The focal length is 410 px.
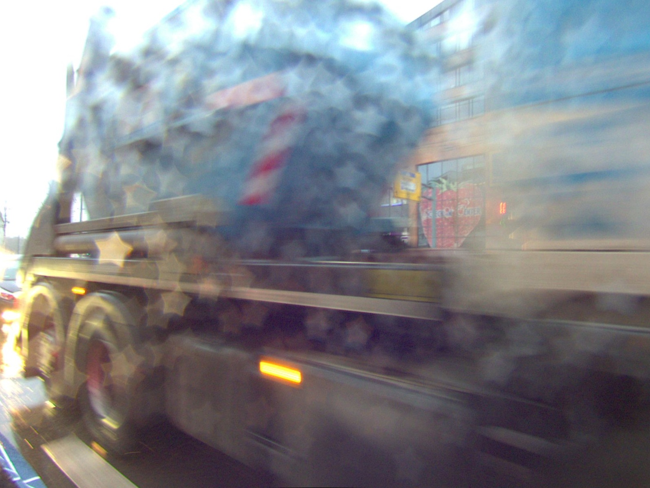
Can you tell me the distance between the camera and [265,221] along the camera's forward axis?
9.16 ft

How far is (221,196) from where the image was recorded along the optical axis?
2.64m

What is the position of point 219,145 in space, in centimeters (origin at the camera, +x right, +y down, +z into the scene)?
(-69, -62, 262)

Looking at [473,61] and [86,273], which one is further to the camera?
[86,273]

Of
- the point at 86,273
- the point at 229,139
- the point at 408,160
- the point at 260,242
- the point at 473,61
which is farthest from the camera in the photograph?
the point at 408,160

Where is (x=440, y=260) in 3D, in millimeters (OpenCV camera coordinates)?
(467, 65, 1653)

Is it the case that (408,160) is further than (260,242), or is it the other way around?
(408,160)

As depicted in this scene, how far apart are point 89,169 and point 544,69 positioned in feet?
13.5

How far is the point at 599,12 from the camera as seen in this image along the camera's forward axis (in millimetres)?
1065

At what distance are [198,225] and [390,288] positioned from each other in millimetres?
2272

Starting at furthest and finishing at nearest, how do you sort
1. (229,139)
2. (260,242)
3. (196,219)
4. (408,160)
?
1. (408,160)
2. (260,242)
3. (229,139)
4. (196,219)

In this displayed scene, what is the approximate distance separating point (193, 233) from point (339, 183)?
124 cm

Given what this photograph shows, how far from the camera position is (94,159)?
155 inches

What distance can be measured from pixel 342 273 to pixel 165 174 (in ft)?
5.38

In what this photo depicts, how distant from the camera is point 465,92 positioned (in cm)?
112

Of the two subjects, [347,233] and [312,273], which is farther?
[347,233]

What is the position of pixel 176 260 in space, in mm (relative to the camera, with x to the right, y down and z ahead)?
(-1121, 124, 3033)

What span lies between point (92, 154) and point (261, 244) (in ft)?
6.35

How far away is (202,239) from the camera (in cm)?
243

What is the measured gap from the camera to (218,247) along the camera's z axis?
2.46 m

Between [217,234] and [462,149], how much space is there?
1628 millimetres

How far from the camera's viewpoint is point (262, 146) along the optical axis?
239cm

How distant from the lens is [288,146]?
2518mm
